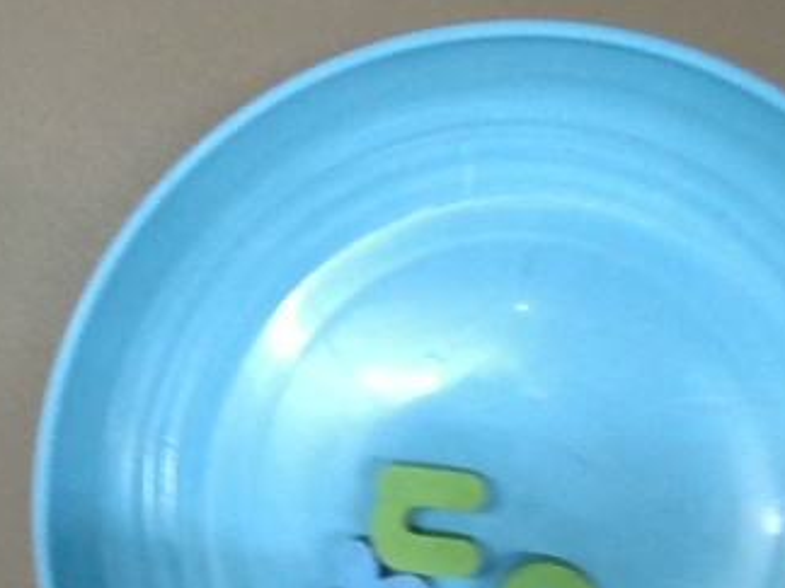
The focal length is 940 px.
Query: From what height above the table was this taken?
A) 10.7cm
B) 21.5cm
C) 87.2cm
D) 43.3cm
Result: B)
